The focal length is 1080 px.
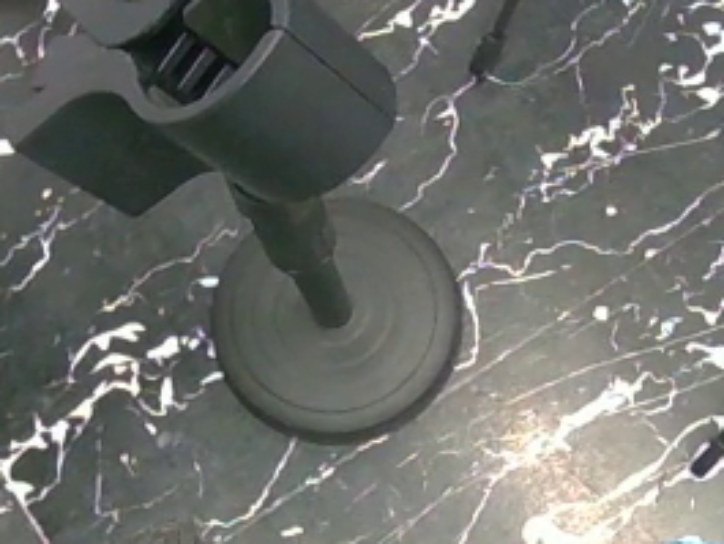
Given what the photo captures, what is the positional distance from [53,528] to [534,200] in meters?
0.257

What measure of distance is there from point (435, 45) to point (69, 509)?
0.269 meters

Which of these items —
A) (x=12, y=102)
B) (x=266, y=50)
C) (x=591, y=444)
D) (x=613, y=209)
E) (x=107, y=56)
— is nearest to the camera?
(x=266, y=50)

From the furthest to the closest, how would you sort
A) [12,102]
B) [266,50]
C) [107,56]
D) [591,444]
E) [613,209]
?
[12,102]
[613,209]
[591,444]
[107,56]
[266,50]

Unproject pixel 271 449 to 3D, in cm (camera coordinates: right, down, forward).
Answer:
(-3.9, 7.8, 47.0)

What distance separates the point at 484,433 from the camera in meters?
0.462

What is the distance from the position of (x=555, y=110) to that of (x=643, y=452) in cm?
16.4

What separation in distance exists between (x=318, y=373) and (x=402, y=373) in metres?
0.037

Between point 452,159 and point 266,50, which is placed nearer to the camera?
point 266,50

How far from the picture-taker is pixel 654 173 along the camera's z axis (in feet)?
1.610

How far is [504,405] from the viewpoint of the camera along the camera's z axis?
18.32 inches

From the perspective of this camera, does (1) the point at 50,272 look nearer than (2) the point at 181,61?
No

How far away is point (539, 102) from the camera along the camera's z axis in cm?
50.6

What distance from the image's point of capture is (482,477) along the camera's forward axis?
1.499 feet

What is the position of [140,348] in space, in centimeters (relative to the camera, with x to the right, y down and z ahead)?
(-9.7, 3.5, 48.9)

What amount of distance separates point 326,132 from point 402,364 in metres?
0.235

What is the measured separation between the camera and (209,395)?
0.480 meters

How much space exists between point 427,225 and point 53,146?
0.235 meters

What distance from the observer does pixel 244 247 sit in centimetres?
49.5

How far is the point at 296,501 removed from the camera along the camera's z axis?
18.19 inches

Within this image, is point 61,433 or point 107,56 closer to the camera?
point 107,56

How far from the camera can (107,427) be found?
1.575 ft

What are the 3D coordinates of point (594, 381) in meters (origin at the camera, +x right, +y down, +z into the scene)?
(0.103, 0.048, 0.465)
